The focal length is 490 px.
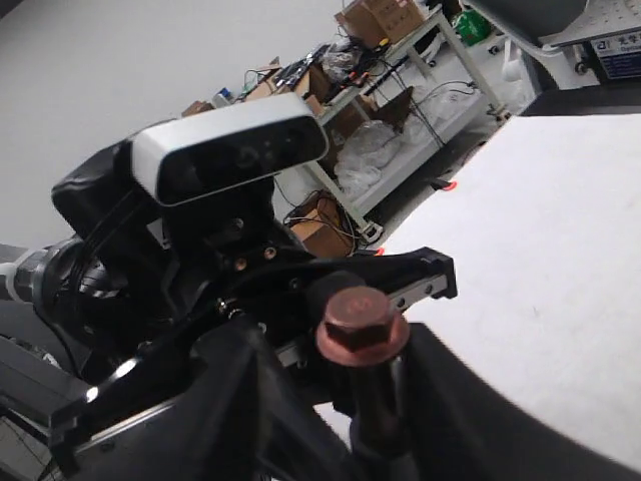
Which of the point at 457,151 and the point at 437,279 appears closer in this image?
the point at 437,279

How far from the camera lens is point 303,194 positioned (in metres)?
2.80

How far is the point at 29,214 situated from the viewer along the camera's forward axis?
11.163 feet

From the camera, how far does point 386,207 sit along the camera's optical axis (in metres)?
2.62

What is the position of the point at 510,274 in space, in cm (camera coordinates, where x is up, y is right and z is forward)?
(-5.5, 20.2, 53.7)

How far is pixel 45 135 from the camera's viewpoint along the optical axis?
339.0 centimetres

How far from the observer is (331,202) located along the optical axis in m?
2.58

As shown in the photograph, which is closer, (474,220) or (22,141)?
(474,220)

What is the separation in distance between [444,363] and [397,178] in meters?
2.50

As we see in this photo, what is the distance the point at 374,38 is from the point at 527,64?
1312 mm

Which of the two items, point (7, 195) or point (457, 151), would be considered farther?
point (7, 195)

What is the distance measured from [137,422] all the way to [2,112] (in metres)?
3.84

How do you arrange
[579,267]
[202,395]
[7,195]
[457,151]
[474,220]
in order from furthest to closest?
[7,195]
[457,151]
[474,220]
[579,267]
[202,395]

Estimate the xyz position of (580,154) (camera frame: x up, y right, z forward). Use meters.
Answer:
(0.086, 0.321, 0.624)

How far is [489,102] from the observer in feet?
8.29

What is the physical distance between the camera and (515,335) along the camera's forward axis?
1.529ft

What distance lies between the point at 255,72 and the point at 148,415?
350.9 centimetres

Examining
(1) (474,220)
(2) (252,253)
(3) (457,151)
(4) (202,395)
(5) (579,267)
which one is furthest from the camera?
(3) (457,151)

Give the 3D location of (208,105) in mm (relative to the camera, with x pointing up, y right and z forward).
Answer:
(840, -827, 3529)

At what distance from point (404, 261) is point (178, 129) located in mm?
108

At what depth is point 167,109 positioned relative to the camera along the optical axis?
3564mm

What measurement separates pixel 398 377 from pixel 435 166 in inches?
101.63

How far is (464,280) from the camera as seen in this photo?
23.03 inches
